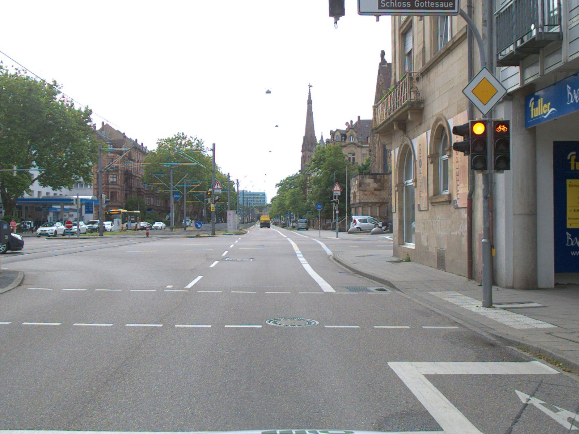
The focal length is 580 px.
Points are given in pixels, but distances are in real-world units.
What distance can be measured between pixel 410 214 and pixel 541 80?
31.0ft

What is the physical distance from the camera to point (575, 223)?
1251 centimetres

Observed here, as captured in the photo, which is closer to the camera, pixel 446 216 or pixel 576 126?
pixel 576 126

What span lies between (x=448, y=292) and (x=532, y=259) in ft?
6.23

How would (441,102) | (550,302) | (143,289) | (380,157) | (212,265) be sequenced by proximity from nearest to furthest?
1. (550,302)
2. (143,289)
3. (441,102)
4. (212,265)
5. (380,157)

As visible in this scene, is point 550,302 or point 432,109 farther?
point 432,109

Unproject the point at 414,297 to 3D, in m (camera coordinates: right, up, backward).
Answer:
(2.45, -1.50, -11.55)

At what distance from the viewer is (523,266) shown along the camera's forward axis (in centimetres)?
1223

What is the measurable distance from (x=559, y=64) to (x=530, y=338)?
5380 mm

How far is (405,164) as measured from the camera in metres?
21.0

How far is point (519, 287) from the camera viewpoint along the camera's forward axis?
40.2 ft

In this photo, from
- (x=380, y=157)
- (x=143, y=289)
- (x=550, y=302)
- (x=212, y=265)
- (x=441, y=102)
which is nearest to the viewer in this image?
(x=550, y=302)

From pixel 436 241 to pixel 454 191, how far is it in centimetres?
212

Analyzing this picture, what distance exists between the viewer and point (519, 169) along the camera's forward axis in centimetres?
1228

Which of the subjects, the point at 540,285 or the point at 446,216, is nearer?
the point at 540,285

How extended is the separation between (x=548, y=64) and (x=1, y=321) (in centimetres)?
993

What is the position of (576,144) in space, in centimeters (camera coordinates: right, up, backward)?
(606, 147, -1249)

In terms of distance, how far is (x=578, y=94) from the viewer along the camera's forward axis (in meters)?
10.2

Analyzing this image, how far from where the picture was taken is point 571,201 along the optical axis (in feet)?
41.0

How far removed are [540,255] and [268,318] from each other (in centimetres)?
670

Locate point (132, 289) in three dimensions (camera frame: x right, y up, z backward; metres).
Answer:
(-3.30, -1.45, -12.25)

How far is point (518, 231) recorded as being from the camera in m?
12.3

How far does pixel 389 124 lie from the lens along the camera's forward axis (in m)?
20.7
